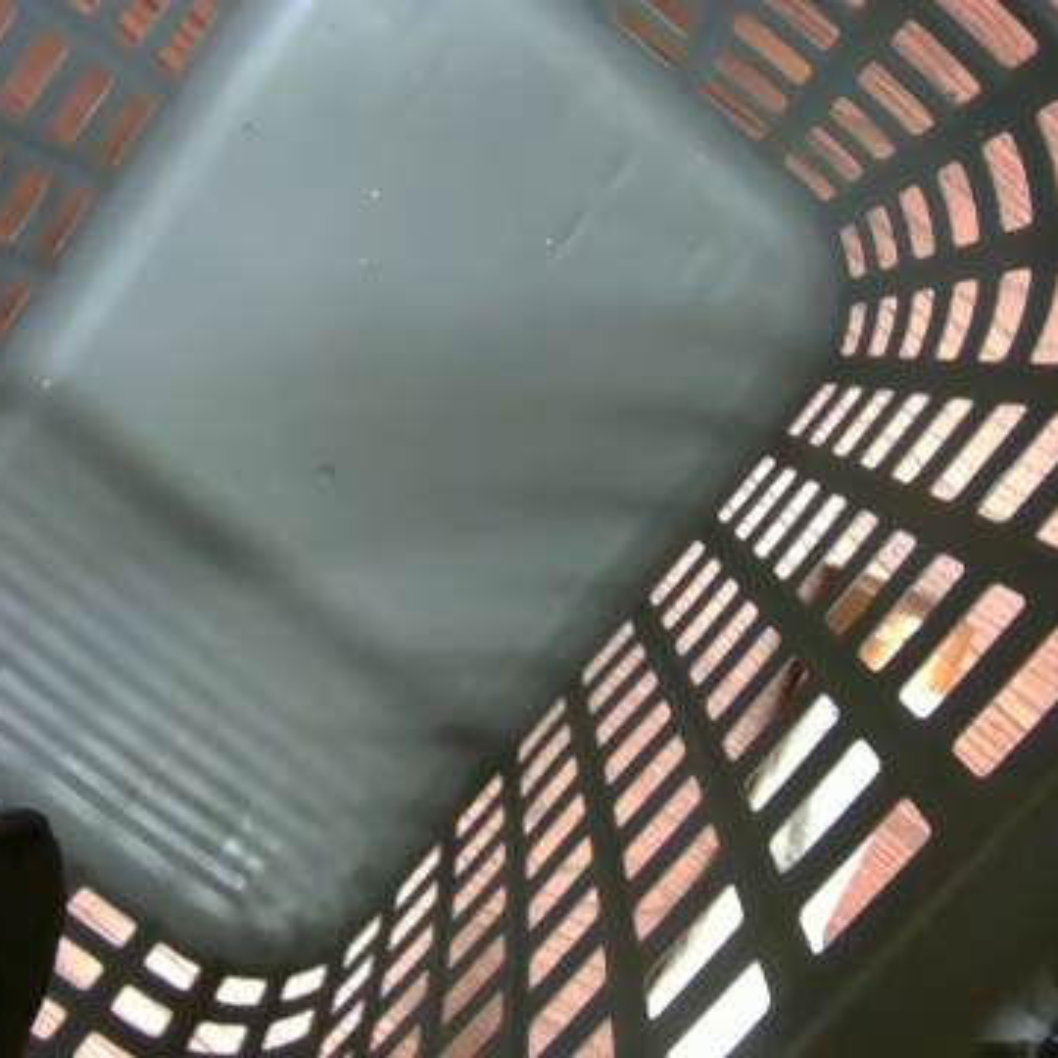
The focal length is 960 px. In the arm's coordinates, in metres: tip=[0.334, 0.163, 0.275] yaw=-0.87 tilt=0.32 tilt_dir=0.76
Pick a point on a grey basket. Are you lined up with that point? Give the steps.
Grey basket: at (342, 442)
Going straight down, the gripper lands at: (561, 528)
Offset right in the image ≈ -0.080 m
Offset up in the image ≈ 0.031 m
Image right, in the arm's axes = (cos(yaw), sin(yaw)) = (cos(-0.87), sin(-0.87)) = (0.645, -0.764)
Image up, in the arm's axes = (-sin(yaw), cos(yaw)) = (0.764, 0.645)
Move = offset right × image right + offset up × image up = -0.080 × (0.645, -0.764) + 0.031 × (0.764, 0.645) = (-0.028, 0.081) m
Target = tip + move = (0.334, 0.163) + (-0.028, 0.081) = (0.306, 0.244) m
Length of the move = √((-0.028)² + 0.081²) = 0.086 m
Lined up (within 0.02 m)? 0.086 ≥ 0.02, so no
